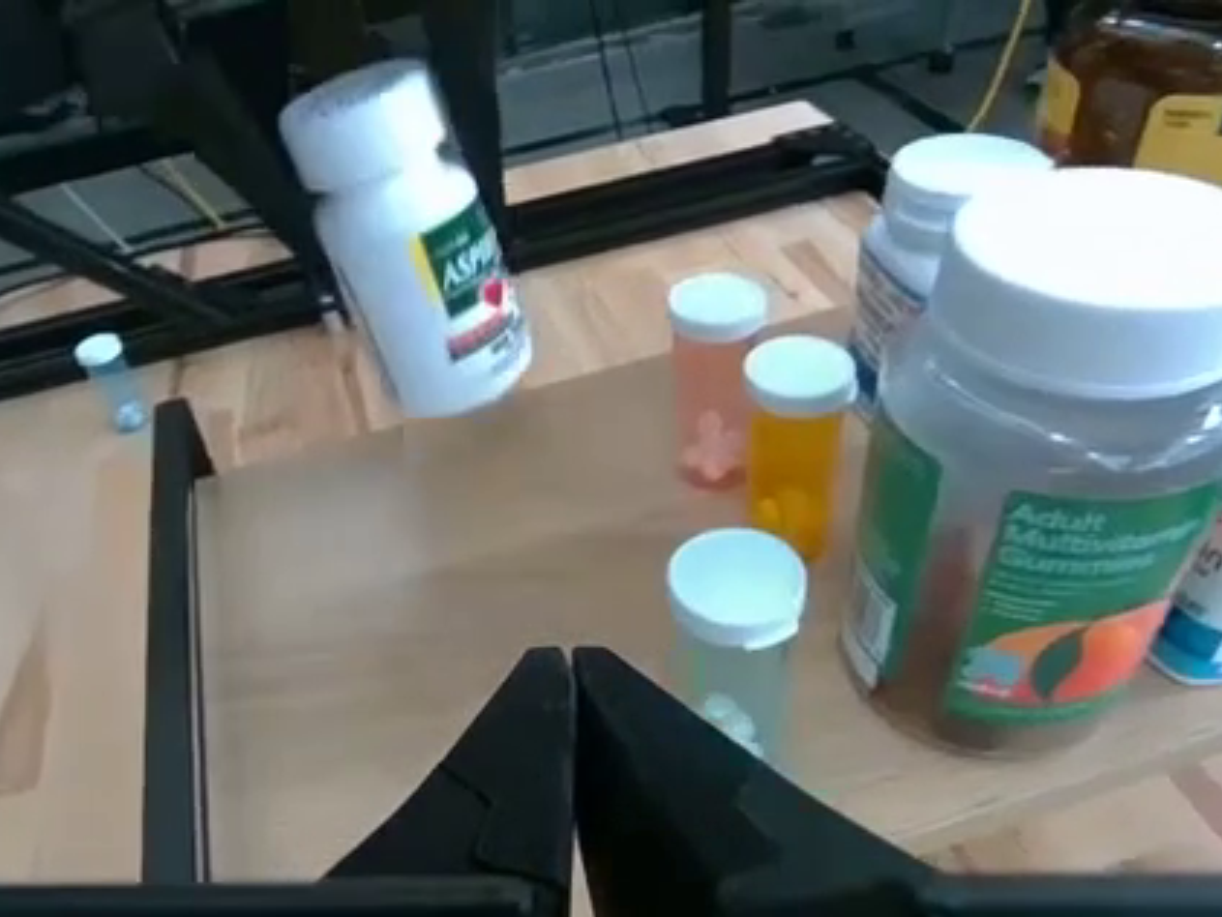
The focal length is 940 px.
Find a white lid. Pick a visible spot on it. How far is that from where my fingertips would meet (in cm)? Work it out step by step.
Where the fingertips would meet: pixel (583, 683), depth ≈ 10.9 cm
White lid: pixel (735, 567), depth ≈ 18.6 cm
Forward = object depth − fingertip depth = 18.6 − 10.9 = 7.7 cm
Right of the fingertips ≈ 3.8 cm
Down from the fingertips ≈ -1.0 cm
Distance = √(forward² + right² + down²) = √(7.7² + 3.8² + (-1.0)²) = 8.6 cm
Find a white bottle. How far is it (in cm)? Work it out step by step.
Position in the image: (404, 230)
Edge pixels: (340, 79), (480, 404)
Size in the image = √((480 − 340)² + (404 − 79)²) = 354 px
Physical size ≈ 8.9 cm
Depth = focal length × physical size ÷ size in the image = 940 × 8.9 ÷ 354 = 23.6 cm
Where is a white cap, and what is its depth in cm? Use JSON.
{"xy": [1107, 271], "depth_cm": 14.8}
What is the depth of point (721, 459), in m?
0.28
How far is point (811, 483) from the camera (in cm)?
24.4
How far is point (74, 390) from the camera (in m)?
0.67
